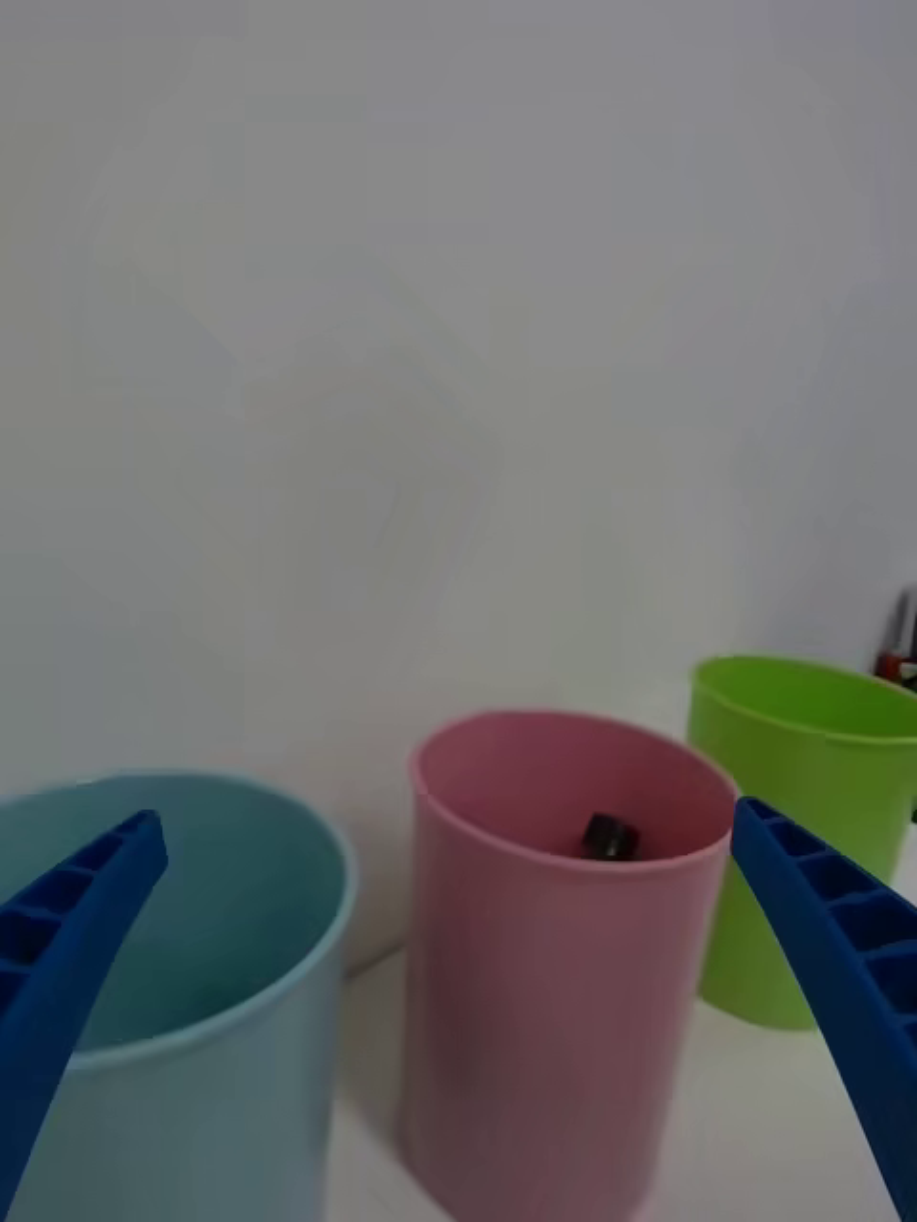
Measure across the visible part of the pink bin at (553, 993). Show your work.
Actual size: about 14.1 cm
Opposite edges: (407, 962), (698, 973)
Apparent size = sqrt((698 - 407)^2 + (973 - 962)^2) = 291 px
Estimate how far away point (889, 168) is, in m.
0.874
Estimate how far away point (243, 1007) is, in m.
0.218
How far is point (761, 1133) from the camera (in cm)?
43.8
